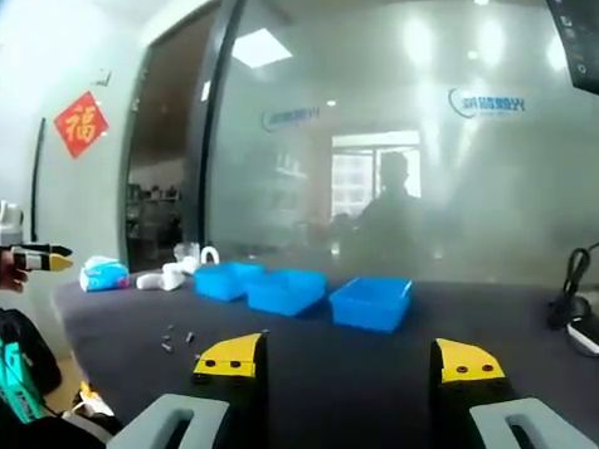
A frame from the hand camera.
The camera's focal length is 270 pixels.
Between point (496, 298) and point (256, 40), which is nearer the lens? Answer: Point (496, 298)
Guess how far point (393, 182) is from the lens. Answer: 71.3 centimetres
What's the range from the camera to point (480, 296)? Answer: 49.4 centimetres
